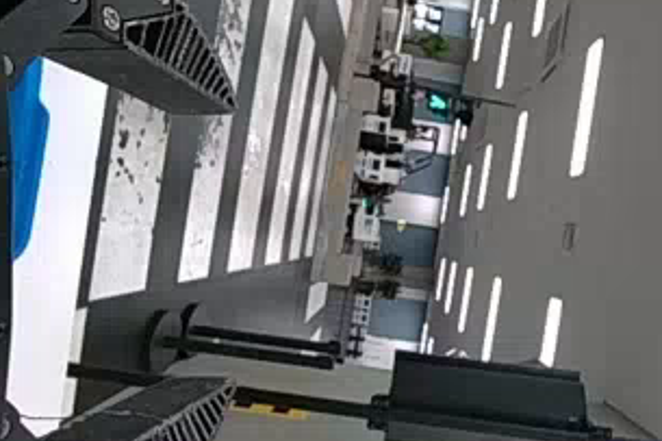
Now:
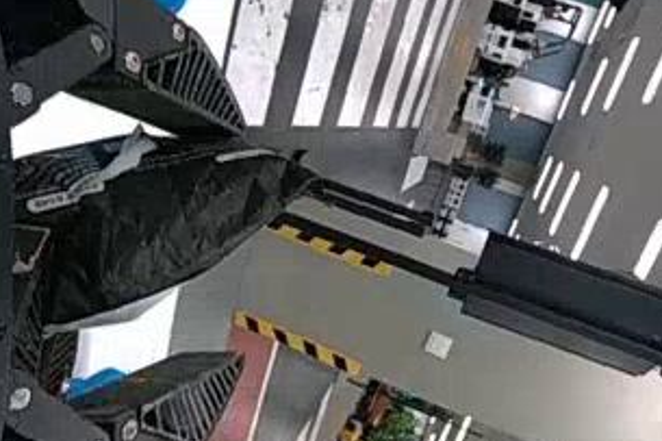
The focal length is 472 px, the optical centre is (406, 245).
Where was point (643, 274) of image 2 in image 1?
[550, 355]
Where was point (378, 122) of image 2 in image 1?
[270, 259]
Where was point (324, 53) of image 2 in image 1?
[202, 207]
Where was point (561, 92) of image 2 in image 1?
[438, 199]
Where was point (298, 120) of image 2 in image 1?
[184, 276]
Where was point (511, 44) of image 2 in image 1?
[384, 165]
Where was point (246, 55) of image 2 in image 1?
[117, 225]
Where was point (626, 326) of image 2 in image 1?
[543, 416]
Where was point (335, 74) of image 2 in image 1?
[217, 224]
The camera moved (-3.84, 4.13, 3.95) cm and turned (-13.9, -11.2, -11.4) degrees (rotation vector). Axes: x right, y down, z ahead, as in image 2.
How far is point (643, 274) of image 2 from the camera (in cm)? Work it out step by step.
Match in image 1: (550, 355)
Lens distortion: small
With the camera's turn undone = (550, 355) rotated by (13.9, 11.2, 11.4) degrees = (636, 280)
Shift in x = 636 - 643 = -7 px, too small to triangulate
Depth by eye ≈ 407.6 cm
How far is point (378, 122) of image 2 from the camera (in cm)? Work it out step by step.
Match in image 1: (270, 259)
Lens distortion: small
With the camera's turn undone = (270, 259) rotated by (13.9, 11.2, 11.4) degrees = (375, 127)
Shift in y = 127 - 122 = 5 px, too small to triangulate
Depth by eye ≈ 423.8 cm
